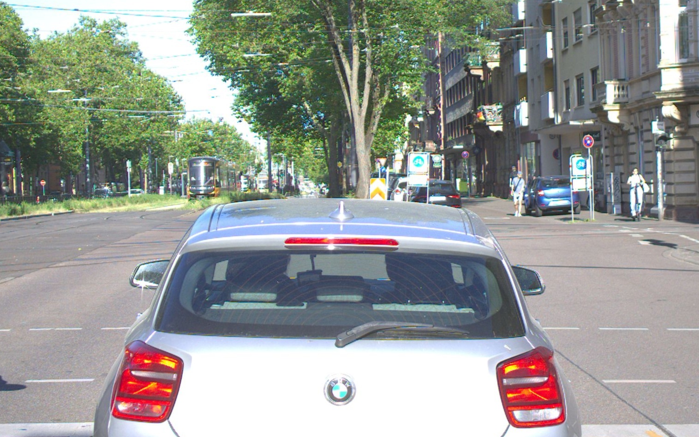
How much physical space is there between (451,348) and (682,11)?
44744 mm

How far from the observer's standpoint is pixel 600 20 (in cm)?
6521

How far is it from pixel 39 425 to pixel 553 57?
7086cm

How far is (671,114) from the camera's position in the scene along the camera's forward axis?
51.5 metres

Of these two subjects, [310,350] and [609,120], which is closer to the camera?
[310,350]

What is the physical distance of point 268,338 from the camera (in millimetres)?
5235

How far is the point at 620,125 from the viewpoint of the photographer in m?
61.5

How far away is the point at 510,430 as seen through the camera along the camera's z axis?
16.8ft

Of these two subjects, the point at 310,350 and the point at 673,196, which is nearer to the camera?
the point at 310,350

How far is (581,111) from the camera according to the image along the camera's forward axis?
2799 inches

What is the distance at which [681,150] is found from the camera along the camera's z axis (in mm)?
49567

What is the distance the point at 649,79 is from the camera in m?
55.1

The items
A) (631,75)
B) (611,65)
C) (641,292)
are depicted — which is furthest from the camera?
(611,65)

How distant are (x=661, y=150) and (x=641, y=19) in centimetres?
566

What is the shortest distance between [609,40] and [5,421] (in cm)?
5575

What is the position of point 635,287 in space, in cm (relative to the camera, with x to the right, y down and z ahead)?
(392, 95, 2183)

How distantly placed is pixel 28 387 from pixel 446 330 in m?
6.41

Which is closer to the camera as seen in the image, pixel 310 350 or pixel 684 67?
pixel 310 350

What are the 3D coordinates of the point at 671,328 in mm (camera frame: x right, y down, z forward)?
(3256, 1099, 16052)

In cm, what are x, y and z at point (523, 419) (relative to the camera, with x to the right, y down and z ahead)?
(56, 64, 510)

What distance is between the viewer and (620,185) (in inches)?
2431

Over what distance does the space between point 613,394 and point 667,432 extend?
1767 mm

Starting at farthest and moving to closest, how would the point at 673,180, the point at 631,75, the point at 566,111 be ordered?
1. the point at 566,111
2. the point at 631,75
3. the point at 673,180
